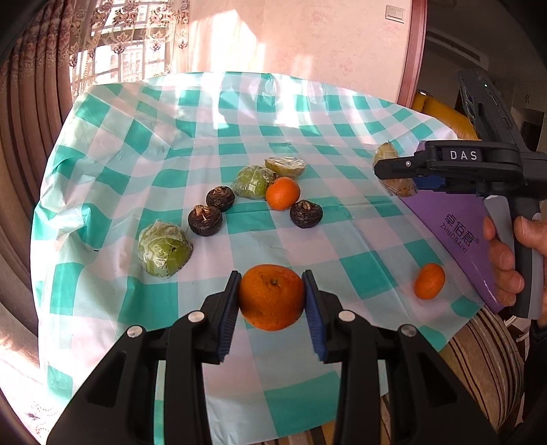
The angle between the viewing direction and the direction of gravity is 49 degrees.
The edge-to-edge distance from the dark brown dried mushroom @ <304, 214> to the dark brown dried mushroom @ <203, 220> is 8.1 centimeters.
